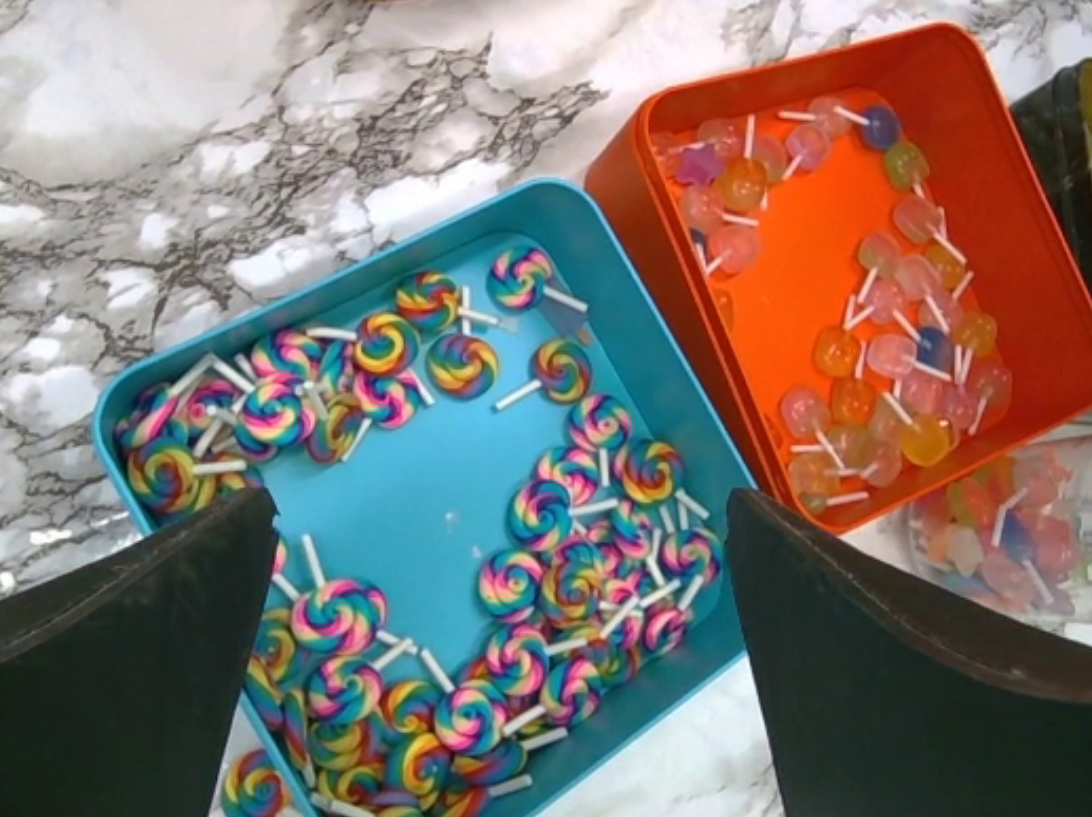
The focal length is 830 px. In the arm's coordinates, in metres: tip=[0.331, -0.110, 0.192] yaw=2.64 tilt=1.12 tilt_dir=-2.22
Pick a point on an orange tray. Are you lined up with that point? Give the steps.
Orange tray: pixel (928, 72)
Spot straight below the gripper: (382, 554)
Error right in the picture ≈ 0.244 m
Error up in the picture ≈ 0.225 m
Picture right, in the arm's axes = (cos(yaw), sin(yaw)) = (cos(2.64), sin(2.64)) = (-0.877, 0.481)
Picture up, in the arm's axes = (-sin(yaw), cos(yaw)) = (-0.481, -0.877)
Move = error right × picture right + error up × picture up = 0.244 × (-0.877, 0.481) + 0.225 × (-0.481, -0.877) = (-0.322, -0.080) m
Target = tip + move = (0.331, -0.110) + (-0.322, -0.080) = (0.009, -0.190) m
Distance to move = √((-0.322)² + (-0.080)²) = 0.332 m
Lined up (within 0.02 m)? 0.332 ≥ 0.02, so no
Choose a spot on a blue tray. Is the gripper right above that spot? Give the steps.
Blue tray: pixel (402, 516)
Spot straight below the gripper: (382, 554)
Error right in the picture ≈ 0.007 m
Error up in the picture ≈ 0.015 m
Picture right, in the arm's axes = (cos(yaw), sin(yaw)) = (cos(2.64), sin(2.64)) = (-0.877, 0.481)
Picture up, in the arm's axes = (-sin(yaw), cos(yaw)) = (-0.481, -0.877)
Move = error right × picture right + error up × picture up = 0.007 × (-0.877, 0.481) + 0.015 × (-0.481, -0.877) = (-0.013, -0.010) m
Target = tip + move = (0.331, -0.110) + (-0.013, -0.010) = (0.318, -0.120) m
Distance to move = √((-0.013)² + (-0.010)²) = 0.016 m
Lined up (within 0.02 m)? 0.016 < 0.02, so yes
